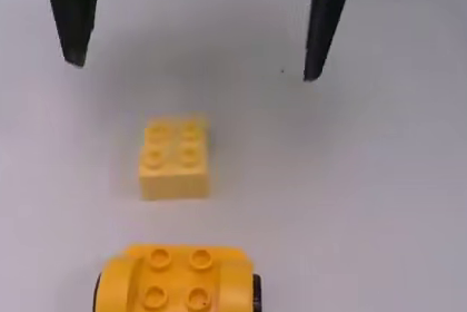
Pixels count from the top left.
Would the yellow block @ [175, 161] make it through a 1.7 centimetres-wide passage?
No.
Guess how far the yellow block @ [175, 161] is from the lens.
20.2 centimetres.
